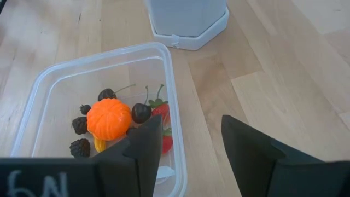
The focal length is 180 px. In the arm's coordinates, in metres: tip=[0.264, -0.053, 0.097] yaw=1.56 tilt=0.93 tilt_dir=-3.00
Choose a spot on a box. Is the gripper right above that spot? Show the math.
Box: pixel (98, 60)
Going straight down, the gripper lands at: (202, 164)
Offset right in the picture ≈ -0.106 m
Offset up in the picture ≈ 0.103 m
Picture right, in the arm's axes = (cos(yaw), sin(yaw)) = (cos(1.56), sin(1.56)) = (0.011, 1.000)
Picture up, in the arm's axes = (-sin(yaw), cos(yaw)) = (-1.000, 0.011)
Move = offset right × picture right + offset up × picture up = -0.106 × (0.011, 1.000) + 0.103 × (-1.000, 0.011) = (-0.104, -0.105) m
Target = tip + move = (0.264, -0.053) + (-0.104, -0.105) = (0.160, -0.158) m
Distance to move = √((-0.104)² + (-0.105)²) = 0.148 m
Lined up (within 0.02 m)? 0.148 ≥ 0.02, so no
